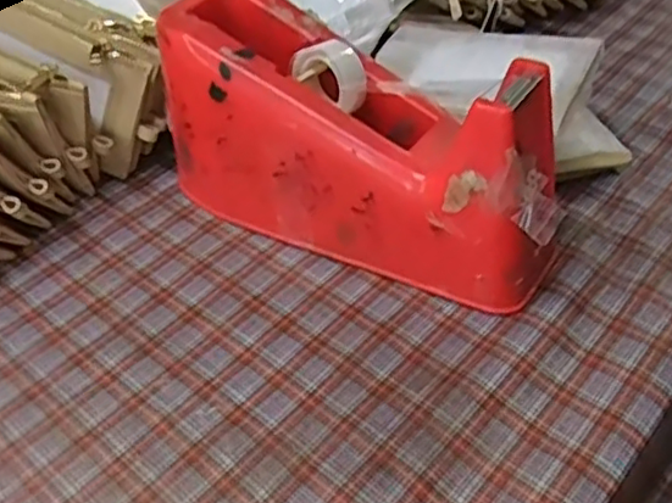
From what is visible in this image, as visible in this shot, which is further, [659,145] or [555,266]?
[659,145]

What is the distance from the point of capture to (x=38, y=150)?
0.391 m

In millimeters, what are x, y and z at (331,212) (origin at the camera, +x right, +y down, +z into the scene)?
(-2, -19, 359)

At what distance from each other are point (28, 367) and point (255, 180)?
136mm

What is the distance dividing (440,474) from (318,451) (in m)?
0.049

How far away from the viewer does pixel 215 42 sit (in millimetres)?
350

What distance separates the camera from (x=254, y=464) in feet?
0.977

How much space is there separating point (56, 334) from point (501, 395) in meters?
0.206

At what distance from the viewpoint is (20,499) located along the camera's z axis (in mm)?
296

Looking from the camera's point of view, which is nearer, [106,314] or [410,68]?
[106,314]

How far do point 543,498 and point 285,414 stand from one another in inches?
4.20

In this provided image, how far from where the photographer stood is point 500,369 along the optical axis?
0.319m

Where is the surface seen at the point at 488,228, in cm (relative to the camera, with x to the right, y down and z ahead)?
(6.5, -1.0, 31.7)

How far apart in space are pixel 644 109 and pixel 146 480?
347 millimetres

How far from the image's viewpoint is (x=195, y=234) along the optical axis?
0.400m

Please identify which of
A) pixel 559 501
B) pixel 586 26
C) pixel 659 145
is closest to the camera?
pixel 559 501

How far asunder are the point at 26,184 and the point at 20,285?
5.1cm

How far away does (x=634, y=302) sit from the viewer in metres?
0.343

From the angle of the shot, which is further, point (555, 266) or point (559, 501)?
point (555, 266)

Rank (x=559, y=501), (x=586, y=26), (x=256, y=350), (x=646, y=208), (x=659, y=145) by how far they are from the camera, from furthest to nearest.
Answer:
(x=586, y=26), (x=659, y=145), (x=646, y=208), (x=256, y=350), (x=559, y=501)

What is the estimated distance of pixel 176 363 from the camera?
1.112 ft

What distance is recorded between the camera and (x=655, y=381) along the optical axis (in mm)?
311

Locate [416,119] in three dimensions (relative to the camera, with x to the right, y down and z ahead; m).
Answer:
(0.038, -0.063, 0.356)
